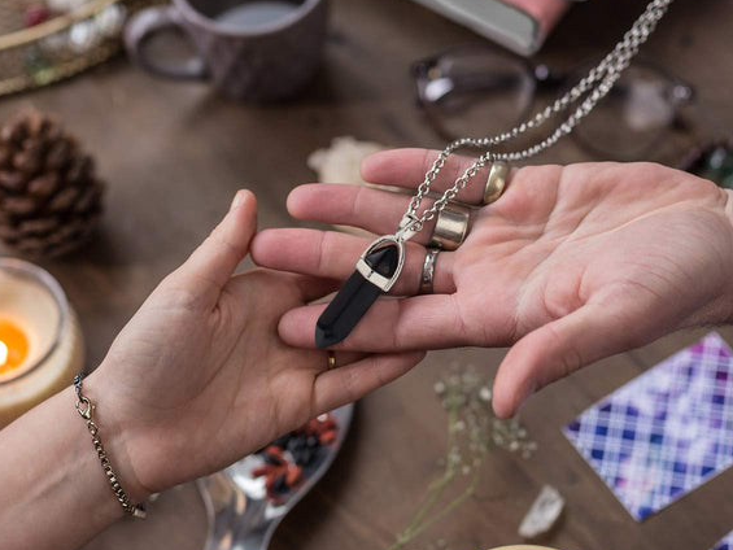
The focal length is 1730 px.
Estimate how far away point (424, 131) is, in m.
0.956
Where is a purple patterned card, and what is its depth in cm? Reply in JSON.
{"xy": [677, 426], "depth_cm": 86.4}
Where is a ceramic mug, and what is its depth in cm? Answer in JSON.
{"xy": [243, 5], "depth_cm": 95.5}
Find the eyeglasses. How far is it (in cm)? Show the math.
Location: (518, 86)
Endpoints: (417, 83), (679, 114)
Apparent size = √((679 - 417)² + (114 - 83)²) = 264 px
Physical size ≈ 14.6 cm
Distance = focal length · physical size / apparent size = 1730 · 14.6 / 264 = 95.7 cm
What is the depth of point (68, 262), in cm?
92.2
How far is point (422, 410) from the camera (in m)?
0.876
